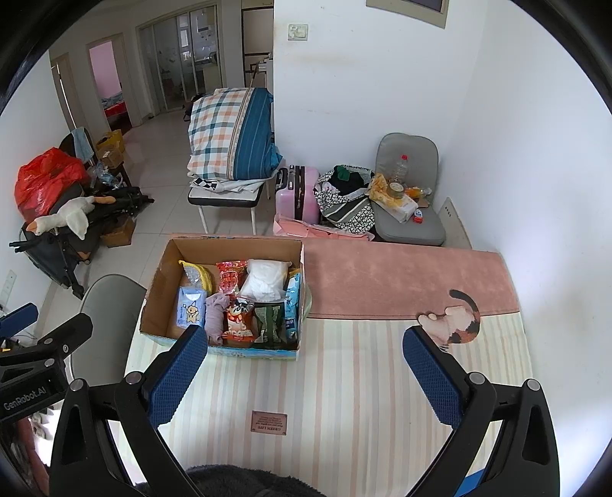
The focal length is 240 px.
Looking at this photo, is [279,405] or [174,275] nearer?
[279,405]

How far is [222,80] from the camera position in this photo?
9.591 ft

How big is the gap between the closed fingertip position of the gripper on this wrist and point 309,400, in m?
0.401

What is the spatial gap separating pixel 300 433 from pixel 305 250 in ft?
1.522

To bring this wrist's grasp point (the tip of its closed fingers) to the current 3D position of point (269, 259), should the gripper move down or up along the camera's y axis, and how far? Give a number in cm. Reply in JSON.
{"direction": "up", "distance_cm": 3.5}

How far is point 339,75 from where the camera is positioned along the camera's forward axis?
2.816 ft

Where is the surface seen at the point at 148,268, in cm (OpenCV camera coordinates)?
(-110.5, 7.0, 141.9)

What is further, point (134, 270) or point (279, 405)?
point (134, 270)

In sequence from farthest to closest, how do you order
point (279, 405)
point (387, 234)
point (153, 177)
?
point (153, 177) > point (387, 234) > point (279, 405)

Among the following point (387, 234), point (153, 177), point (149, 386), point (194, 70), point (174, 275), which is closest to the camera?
point (149, 386)

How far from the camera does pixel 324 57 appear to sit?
2.589ft

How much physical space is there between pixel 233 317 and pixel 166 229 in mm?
1514

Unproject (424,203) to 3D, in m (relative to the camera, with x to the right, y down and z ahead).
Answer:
(0.709, -0.324, 1.231)

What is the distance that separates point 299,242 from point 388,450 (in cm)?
52.0

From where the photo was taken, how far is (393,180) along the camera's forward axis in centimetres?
119.9

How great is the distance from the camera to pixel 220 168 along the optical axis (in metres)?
1.142

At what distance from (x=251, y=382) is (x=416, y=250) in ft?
1.942

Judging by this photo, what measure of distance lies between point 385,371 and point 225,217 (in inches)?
61.92

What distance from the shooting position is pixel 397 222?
45.10 inches

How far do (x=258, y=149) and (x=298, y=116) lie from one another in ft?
0.913

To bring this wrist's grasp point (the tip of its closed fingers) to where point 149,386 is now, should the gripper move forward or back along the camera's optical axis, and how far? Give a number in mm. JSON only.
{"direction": "back", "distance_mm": 67}

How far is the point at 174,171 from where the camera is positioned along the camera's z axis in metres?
2.090

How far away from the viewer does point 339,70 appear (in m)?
0.838

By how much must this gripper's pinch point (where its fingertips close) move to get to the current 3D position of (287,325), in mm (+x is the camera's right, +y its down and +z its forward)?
(-34, 104, 358)

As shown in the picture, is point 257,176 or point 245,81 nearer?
point 257,176

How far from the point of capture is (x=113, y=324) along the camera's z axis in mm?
455

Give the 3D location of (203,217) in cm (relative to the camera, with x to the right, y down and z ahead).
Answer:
(-62.9, -26.2, 138.2)
